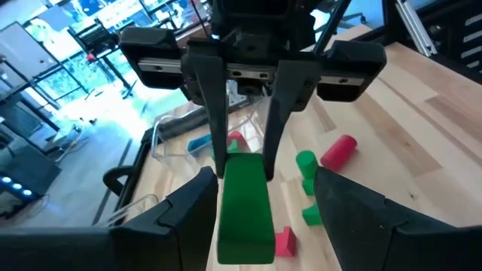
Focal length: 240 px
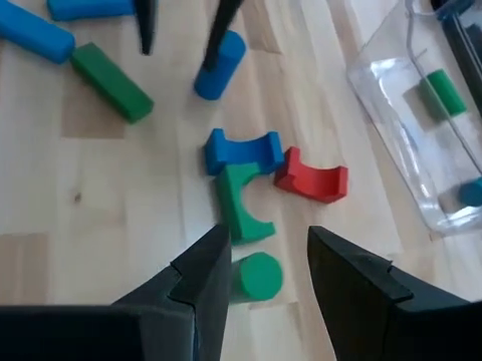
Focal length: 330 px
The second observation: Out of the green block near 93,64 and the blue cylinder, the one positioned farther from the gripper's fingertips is the blue cylinder.
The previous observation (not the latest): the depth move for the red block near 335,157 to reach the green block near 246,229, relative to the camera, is closer
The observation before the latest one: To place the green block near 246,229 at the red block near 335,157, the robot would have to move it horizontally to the right in the image.
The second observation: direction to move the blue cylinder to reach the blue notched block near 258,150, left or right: left
